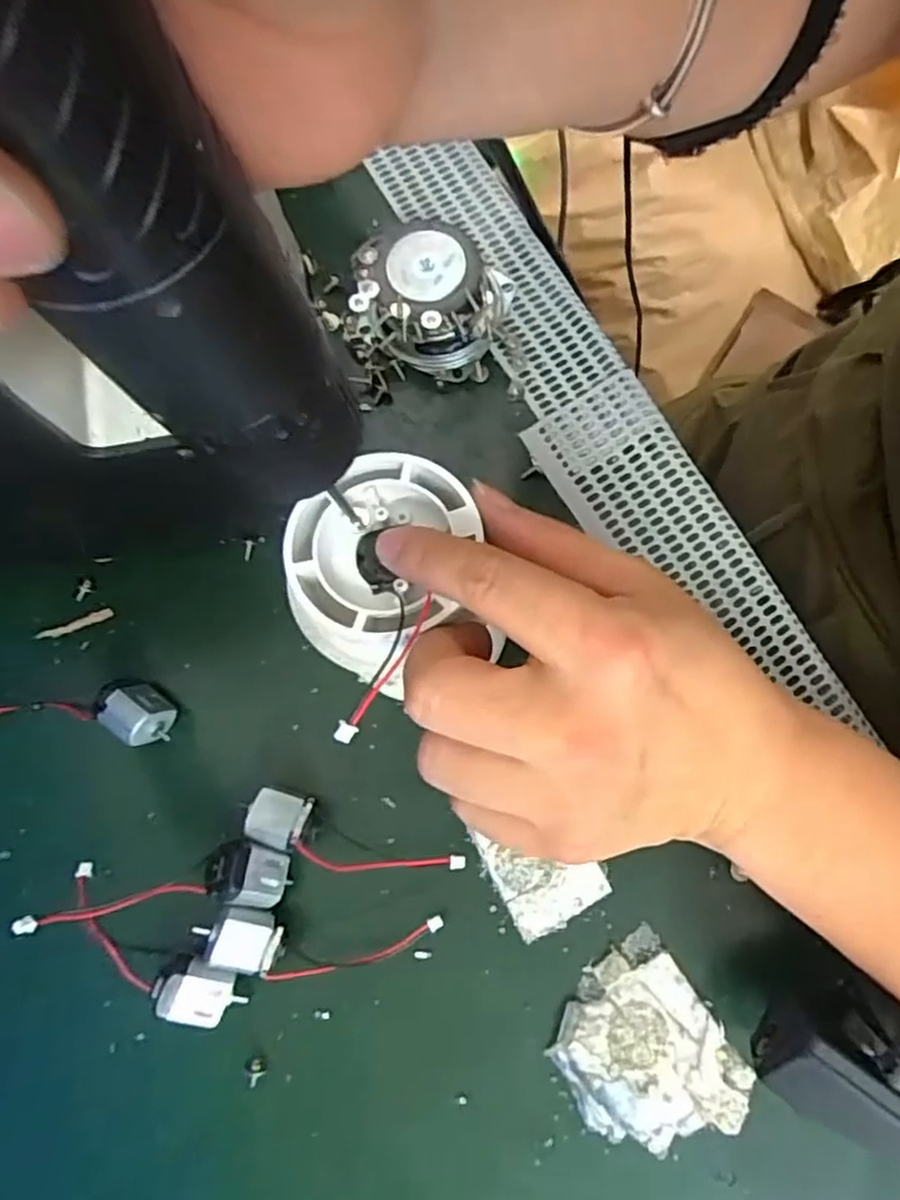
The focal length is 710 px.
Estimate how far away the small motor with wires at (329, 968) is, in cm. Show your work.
Edges: (269, 983), (442, 927)
Real size ~ 6.1 cm
Size in the image = sqrt((442 - 269)**2 + (983 - 927)**2) = 182 px
Depth = focal length * real size / size in the image = 710 * 6.1 / 182 = 23.8 cm
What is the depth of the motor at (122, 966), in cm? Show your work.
Edges: (77, 865), (247, 1001)
Real size ~ 7.2 cm
Size in the image = sqrt((247 - 77)**2 + (1001 - 865)**2) = 218 px
Depth = focal length * real size / size in the image = 710 * 7.2 / 218 = 23.4 cm
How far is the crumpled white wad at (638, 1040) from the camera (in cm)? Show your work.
Edges: (604, 955), (735, 1136)
Real size ~ 7.6 cm
Size in the image = sqrt((735 - 604)**2 + (1136 - 955)**2) = 223 px
Depth = focal length * real size / size in the image = 710 * 7.6 / 223 = 24.2 cm
